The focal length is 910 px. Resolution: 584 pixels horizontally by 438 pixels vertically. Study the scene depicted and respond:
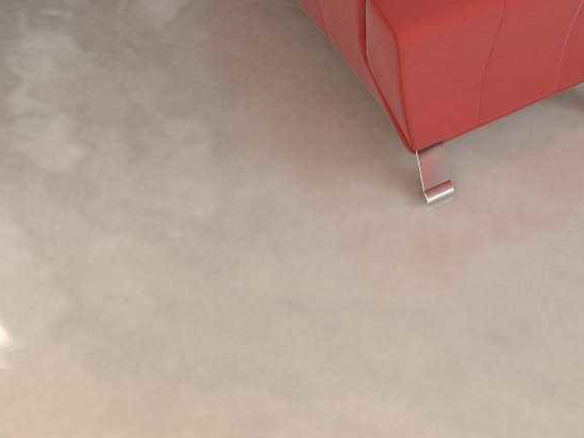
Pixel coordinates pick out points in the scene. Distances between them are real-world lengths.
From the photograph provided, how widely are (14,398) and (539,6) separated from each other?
185cm

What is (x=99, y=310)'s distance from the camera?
8.96 ft

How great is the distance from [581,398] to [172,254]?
1276 millimetres

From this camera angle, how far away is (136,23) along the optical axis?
11.6 ft

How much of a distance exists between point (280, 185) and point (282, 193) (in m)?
0.03

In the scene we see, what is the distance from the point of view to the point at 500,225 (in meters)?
2.83

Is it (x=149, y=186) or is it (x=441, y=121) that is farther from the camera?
(x=149, y=186)

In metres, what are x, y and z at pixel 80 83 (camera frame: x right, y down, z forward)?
(-0.78, -0.50, 3.34)

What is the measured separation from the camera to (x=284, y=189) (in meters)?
2.97

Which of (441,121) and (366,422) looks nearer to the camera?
(366,422)

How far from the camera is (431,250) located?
2788 millimetres

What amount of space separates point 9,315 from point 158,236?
20.0 inches

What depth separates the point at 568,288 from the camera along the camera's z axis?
105 inches

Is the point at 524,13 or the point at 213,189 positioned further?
the point at 213,189

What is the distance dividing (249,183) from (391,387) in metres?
0.86

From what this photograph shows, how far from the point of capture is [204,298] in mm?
2735

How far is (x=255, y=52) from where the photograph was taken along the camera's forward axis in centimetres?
338

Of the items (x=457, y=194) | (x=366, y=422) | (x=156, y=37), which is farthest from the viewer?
(x=156, y=37)

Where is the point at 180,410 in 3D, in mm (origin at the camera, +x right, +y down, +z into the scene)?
(-309, 531, 2514)

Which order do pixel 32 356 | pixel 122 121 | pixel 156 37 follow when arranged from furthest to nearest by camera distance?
pixel 156 37 → pixel 122 121 → pixel 32 356

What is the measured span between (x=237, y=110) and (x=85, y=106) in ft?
1.82

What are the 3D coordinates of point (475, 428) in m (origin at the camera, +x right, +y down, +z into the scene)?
(0.49, 0.56, 2.43)

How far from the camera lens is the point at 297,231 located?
286 centimetres
